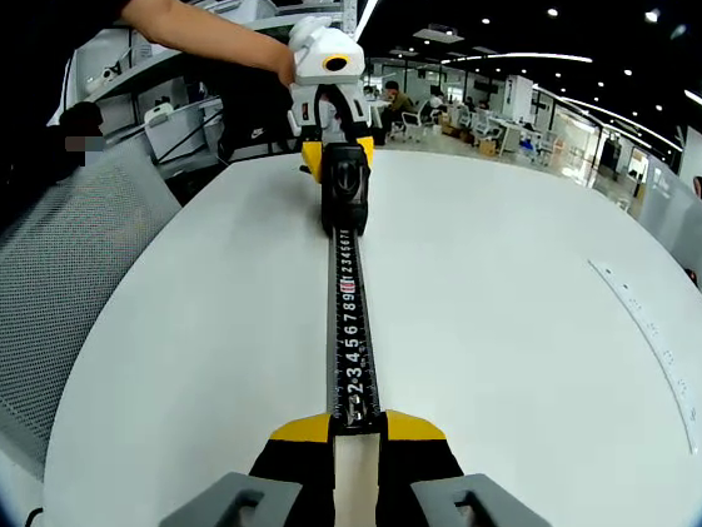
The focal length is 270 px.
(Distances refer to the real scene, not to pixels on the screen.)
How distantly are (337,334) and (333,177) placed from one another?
153mm

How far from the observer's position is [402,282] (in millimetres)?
208

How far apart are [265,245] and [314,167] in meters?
0.104

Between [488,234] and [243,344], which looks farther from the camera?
[488,234]

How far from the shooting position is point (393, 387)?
13.7 cm

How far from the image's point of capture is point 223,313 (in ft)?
0.586

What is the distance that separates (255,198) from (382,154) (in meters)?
0.305

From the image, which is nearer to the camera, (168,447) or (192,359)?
(168,447)

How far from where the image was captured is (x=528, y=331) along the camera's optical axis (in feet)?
0.538

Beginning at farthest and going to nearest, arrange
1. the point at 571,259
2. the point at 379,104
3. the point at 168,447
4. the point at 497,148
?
the point at 497,148 → the point at 379,104 → the point at 571,259 → the point at 168,447

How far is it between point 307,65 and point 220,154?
950 mm

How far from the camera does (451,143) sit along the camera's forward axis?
157.21 inches

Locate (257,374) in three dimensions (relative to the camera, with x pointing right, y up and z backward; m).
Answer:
(-0.057, -0.065, -0.141)

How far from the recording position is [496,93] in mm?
4217

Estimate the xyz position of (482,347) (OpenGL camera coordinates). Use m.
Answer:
(0.088, -0.055, -0.156)

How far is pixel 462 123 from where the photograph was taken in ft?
13.328

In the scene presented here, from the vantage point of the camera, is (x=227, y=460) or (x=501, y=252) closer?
(x=227, y=460)

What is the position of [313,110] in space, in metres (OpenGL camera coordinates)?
(-0.044, 0.178, -0.270)

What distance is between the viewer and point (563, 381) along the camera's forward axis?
0.127 metres

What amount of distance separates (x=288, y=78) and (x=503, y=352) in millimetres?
359

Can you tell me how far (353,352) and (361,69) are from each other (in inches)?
10.94

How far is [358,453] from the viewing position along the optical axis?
0.106 metres

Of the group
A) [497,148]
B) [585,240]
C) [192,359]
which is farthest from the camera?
[497,148]
